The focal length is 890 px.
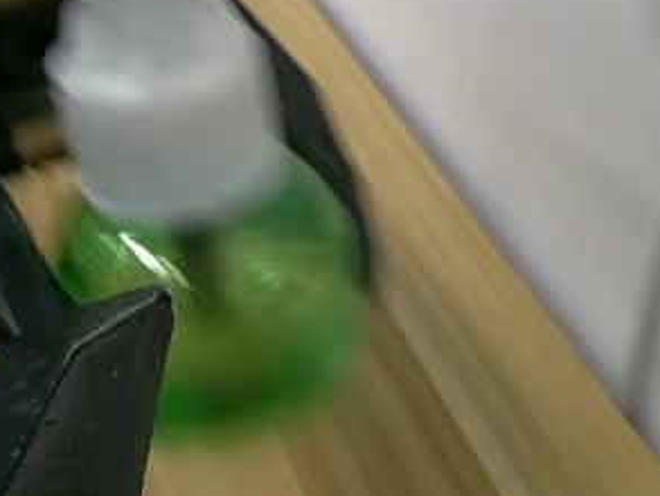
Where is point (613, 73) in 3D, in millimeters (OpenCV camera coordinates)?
(89, -54, 267)

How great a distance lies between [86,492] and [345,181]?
0.08m

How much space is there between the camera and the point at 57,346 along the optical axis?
8.1 cm

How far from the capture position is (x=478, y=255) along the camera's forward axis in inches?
13.09

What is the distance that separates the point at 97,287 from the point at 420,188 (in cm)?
24.5

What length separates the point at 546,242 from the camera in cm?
33.1

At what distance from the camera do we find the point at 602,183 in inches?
11.49

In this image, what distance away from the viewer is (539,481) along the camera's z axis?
0.27m

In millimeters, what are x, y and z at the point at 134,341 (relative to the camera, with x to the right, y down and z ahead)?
(-20, 9, 92)

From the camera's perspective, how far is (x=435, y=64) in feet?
1.25

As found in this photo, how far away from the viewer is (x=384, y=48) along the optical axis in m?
0.43

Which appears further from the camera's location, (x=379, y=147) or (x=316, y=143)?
(x=379, y=147)

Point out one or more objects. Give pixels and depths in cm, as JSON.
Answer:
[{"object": "bottle", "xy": [192, 208], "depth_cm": 11.9}]

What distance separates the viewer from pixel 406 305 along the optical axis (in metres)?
0.32

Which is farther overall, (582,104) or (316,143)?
(582,104)

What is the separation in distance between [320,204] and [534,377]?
7.17 inches

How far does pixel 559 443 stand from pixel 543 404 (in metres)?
0.01

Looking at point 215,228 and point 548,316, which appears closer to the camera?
point 215,228
